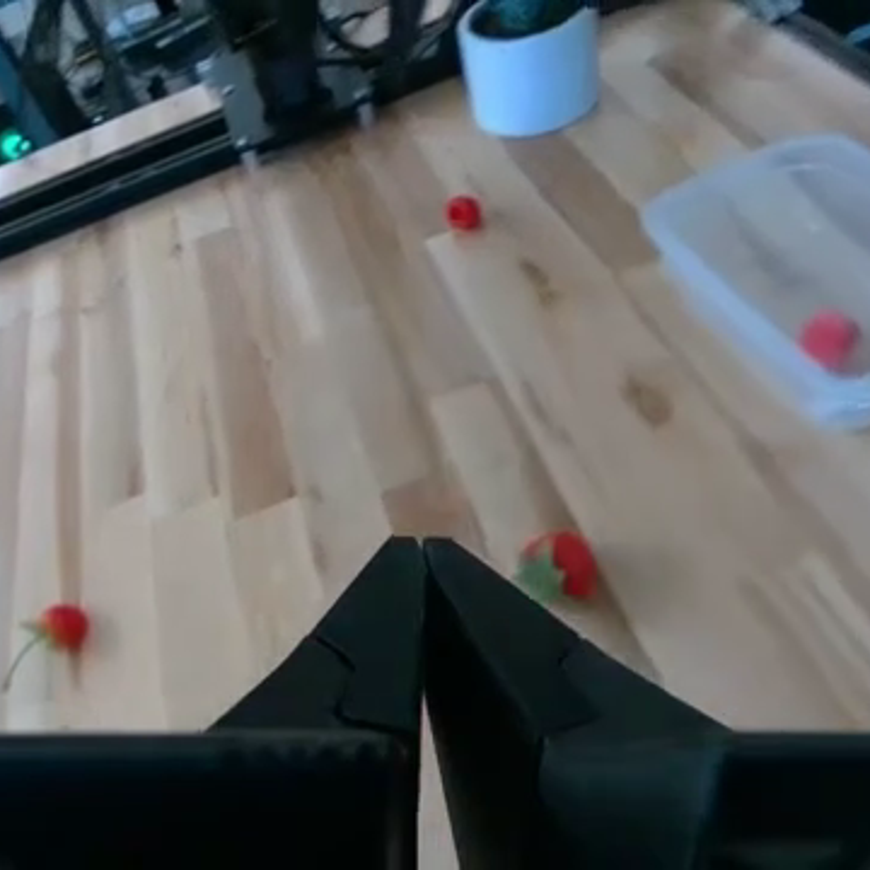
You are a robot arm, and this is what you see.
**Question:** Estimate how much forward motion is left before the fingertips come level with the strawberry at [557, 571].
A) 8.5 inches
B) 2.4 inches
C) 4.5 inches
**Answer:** A) 8.5 inches

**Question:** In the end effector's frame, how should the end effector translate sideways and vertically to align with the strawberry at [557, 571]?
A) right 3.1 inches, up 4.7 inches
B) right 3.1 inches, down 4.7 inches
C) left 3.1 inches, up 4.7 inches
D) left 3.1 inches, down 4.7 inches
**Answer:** B) right 3.1 inches, down 4.7 inches

